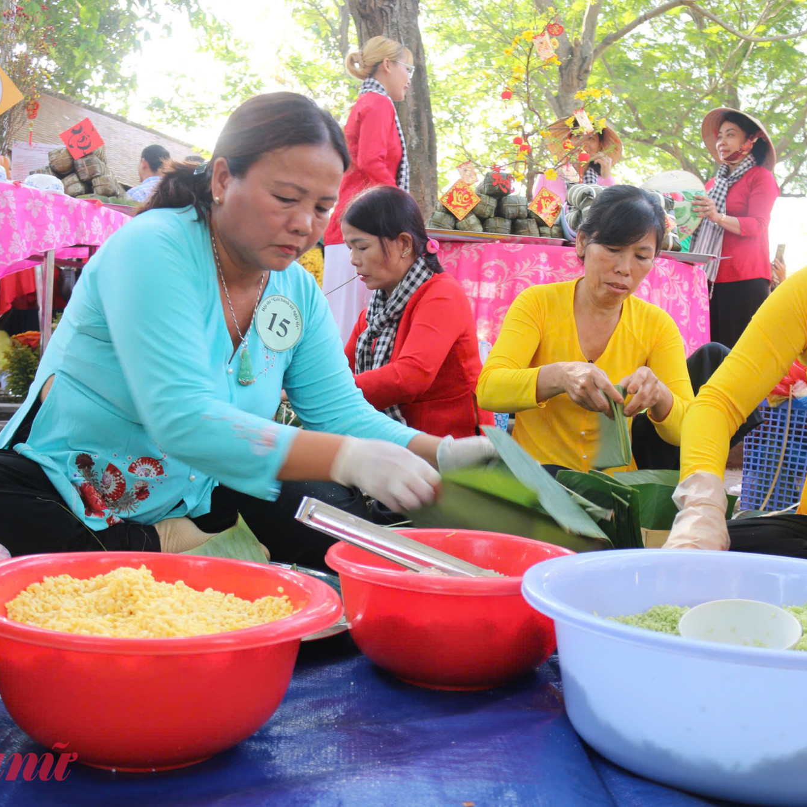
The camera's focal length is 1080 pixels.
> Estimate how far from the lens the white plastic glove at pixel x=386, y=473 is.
~153 centimetres.
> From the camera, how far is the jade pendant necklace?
~192 centimetres.
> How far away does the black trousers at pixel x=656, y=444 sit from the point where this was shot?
~254 centimetres.
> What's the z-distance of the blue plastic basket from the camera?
~281 centimetres.
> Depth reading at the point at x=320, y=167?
~176 centimetres.
